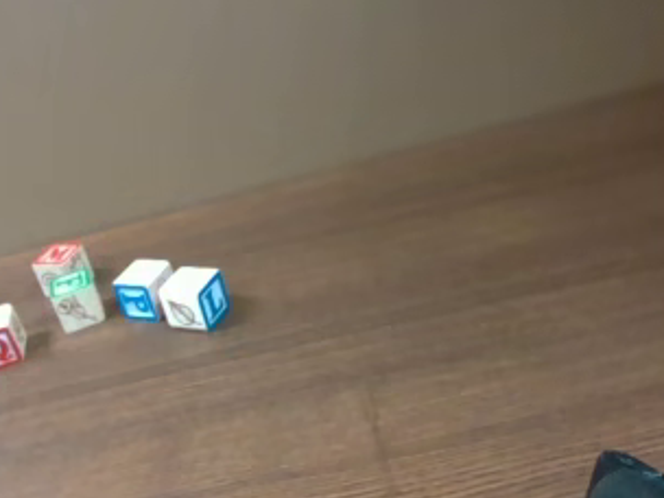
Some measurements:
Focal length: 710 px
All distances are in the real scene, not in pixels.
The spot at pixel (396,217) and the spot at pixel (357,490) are 10.0 in apart.
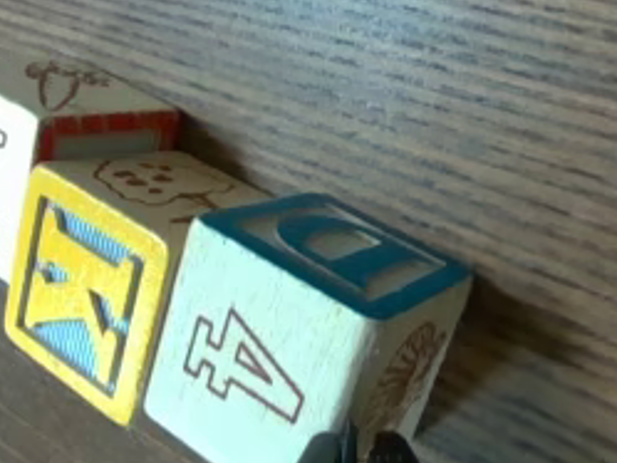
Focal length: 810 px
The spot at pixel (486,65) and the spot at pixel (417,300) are 1.4 in apart.
